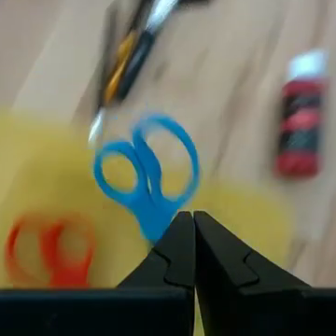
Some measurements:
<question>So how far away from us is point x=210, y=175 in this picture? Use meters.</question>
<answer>It's about 0.239 meters away.</answer>
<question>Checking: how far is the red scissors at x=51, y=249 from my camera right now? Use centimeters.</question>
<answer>The red scissors at x=51, y=249 sits about 20.3 centimeters away.</answer>
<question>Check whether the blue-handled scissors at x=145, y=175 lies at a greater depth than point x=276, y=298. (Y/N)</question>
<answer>Y</answer>
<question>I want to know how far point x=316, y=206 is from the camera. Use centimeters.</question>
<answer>Depth: 24.9 centimeters.</answer>
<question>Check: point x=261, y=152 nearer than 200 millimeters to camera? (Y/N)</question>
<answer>N</answer>
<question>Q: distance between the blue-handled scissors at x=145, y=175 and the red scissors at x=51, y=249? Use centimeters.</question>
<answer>Straight line: 9.7 centimeters.</answer>
